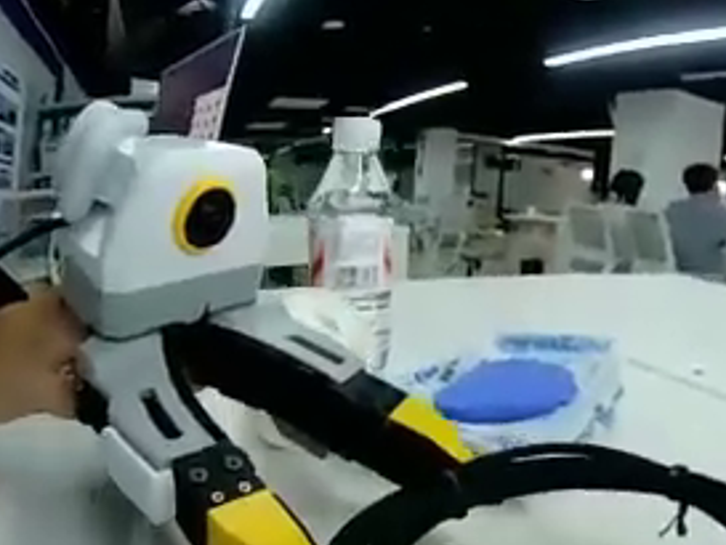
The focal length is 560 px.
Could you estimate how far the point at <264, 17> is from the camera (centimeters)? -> Estimated at 504.1cm.
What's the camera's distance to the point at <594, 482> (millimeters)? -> 171mm, roughly.
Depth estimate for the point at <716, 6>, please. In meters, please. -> About 3.532m from the camera.
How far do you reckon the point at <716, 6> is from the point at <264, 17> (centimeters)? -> Around 393.7cm.
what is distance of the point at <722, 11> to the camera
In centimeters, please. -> It's about 357.4cm away.
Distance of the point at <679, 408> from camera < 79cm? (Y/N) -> Y.
